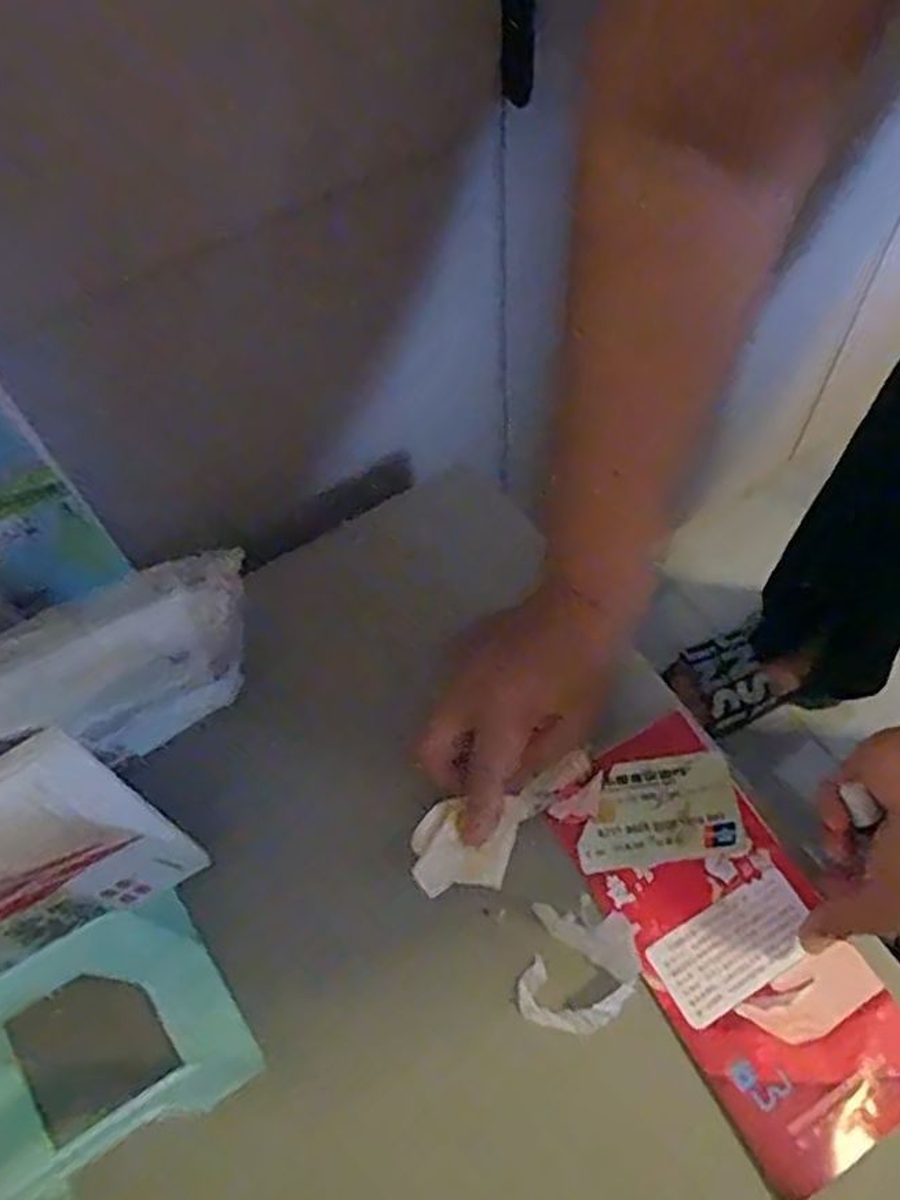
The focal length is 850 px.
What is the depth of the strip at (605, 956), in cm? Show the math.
Opposite edges: (583, 914), (583, 1036)
Physical size ≈ 5.6 cm
Size in the image = 1036 - 914 = 122 px
Distance = focal length · physical size / size in the image = 850 · 5.6 / 122 = 39.0 cm
